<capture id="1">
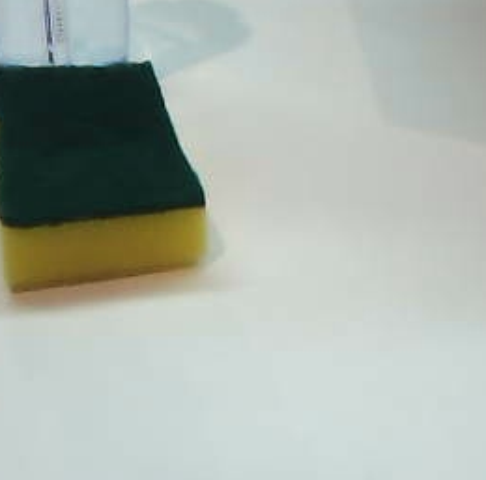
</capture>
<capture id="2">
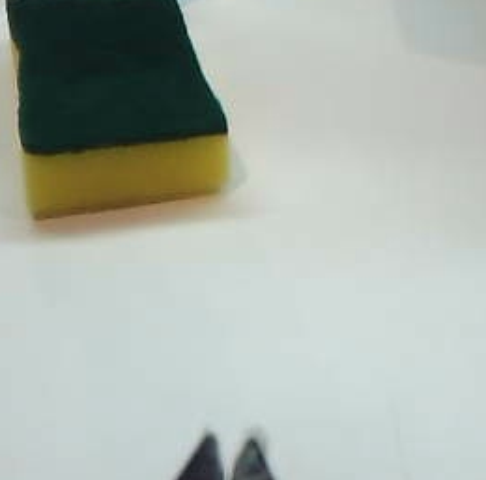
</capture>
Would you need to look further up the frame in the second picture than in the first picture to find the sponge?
Yes
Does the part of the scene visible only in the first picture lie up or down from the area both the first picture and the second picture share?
Up
